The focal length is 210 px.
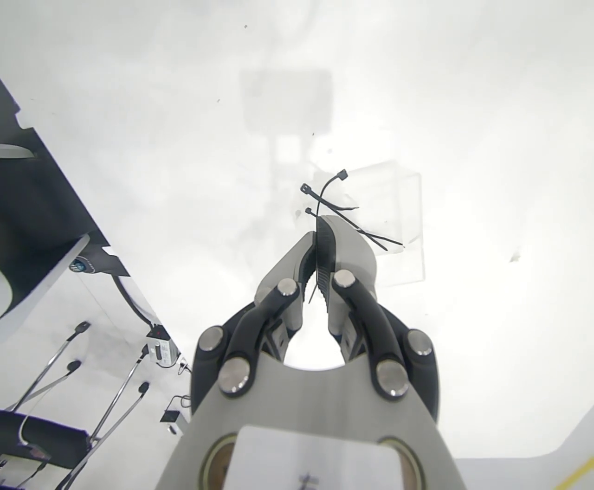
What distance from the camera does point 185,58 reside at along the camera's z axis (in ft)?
0.482

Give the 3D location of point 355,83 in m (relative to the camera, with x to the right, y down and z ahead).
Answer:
(0.030, -0.105, 0.149)

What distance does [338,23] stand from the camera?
0.136 meters

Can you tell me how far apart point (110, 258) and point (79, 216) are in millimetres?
203

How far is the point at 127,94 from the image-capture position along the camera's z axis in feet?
0.516

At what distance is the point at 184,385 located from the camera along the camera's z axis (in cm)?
155.2

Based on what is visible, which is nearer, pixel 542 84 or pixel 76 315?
pixel 542 84

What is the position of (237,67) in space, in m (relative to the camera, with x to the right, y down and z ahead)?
(-0.055, -0.116, 0.148)

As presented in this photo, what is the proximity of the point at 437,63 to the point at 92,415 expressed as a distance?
121.56 inches

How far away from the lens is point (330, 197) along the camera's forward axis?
7.34 inches

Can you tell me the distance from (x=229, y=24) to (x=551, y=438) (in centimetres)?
71.6

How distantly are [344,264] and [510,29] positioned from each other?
7.46 inches

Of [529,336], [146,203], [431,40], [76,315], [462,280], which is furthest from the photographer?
[76,315]

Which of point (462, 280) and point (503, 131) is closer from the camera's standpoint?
point (503, 131)

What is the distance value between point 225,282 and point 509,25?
12.43 inches

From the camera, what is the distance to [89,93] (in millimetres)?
157

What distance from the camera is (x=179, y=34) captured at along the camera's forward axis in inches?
5.55

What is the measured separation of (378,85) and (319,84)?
1.69 inches

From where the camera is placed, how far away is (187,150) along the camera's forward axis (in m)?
0.173

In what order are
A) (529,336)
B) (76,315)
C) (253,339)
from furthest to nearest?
(76,315) > (529,336) > (253,339)

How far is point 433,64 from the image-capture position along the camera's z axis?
143 millimetres

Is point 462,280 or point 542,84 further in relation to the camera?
point 462,280

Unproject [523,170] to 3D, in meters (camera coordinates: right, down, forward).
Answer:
(0.173, -0.048, 0.171)
